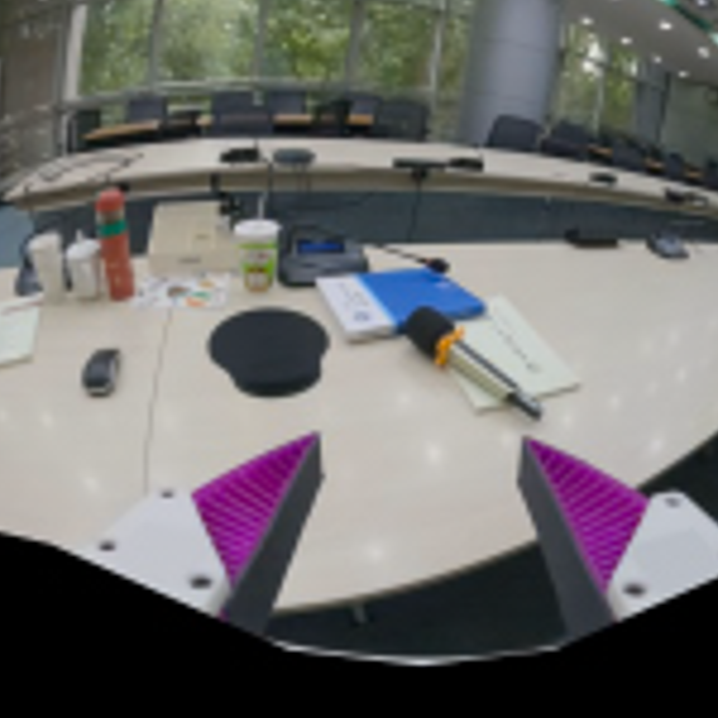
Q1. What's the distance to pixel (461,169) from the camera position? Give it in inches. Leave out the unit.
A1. 79.0

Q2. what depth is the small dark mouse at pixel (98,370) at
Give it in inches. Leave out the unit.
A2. 22.3

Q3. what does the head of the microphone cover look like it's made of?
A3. black foam

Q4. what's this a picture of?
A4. a gripper's view of a conference room table with assorted desk items on it.

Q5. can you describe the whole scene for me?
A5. it's a meeting room with long pale tables, rows of dark chairs and big windows with trees outside. on the nearest table there's a microphone, a black mouse pad, a blue and white book and some containers. two gripper fingers with purple ribbed insides reach in from the bottom.

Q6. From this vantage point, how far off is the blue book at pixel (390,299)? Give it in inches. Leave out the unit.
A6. 32.0

